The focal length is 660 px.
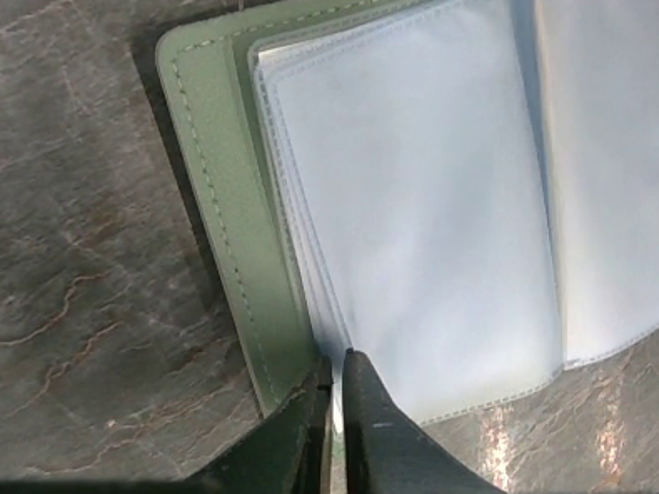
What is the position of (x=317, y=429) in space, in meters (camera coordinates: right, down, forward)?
(-0.002, 0.029, 0.101)

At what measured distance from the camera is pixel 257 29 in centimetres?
12.4

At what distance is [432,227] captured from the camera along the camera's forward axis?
0.480ft

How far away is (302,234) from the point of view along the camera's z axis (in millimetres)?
136

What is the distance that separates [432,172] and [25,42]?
0.267 ft

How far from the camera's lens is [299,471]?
82mm

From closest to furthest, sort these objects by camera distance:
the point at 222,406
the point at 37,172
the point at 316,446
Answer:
the point at 316,446, the point at 37,172, the point at 222,406

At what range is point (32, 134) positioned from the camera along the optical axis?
114 mm

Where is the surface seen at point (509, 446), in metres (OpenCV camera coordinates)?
(0.053, 0.059, 0.188)

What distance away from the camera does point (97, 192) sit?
12.1 cm

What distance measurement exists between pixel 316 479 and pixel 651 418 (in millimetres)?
168

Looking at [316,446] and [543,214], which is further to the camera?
[543,214]

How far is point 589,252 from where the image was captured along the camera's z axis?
0.167 meters

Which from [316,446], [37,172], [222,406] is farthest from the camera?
[222,406]

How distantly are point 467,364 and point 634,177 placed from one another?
0.212 feet

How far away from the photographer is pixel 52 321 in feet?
0.407

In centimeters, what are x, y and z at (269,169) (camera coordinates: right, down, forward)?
(-1.2, -1.5, 13.1)

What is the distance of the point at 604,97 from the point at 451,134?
0.139 ft

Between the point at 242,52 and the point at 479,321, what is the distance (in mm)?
83

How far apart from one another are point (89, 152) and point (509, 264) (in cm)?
9.7

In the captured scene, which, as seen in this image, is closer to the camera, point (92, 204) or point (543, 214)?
point (92, 204)

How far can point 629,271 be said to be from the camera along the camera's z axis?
175 millimetres

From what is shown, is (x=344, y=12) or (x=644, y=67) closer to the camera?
(x=344, y=12)
